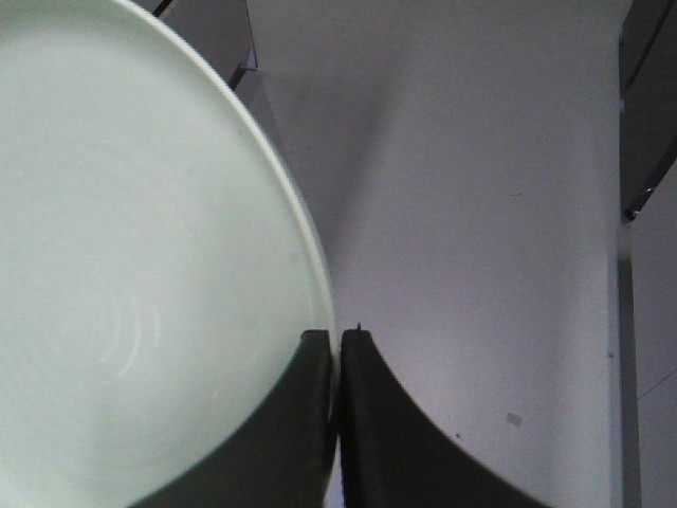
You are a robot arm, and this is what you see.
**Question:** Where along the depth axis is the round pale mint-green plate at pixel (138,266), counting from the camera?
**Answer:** 0.15 metres

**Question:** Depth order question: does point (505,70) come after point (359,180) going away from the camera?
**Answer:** yes

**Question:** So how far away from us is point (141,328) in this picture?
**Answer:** 0.16 metres

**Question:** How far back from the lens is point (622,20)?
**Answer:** 2.01 metres

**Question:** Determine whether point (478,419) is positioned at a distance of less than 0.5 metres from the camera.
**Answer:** no

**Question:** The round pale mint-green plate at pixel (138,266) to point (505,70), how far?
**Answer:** 1.92 metres

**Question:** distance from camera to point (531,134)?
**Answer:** 1.66 metres

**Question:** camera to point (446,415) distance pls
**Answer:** 1.15 metres

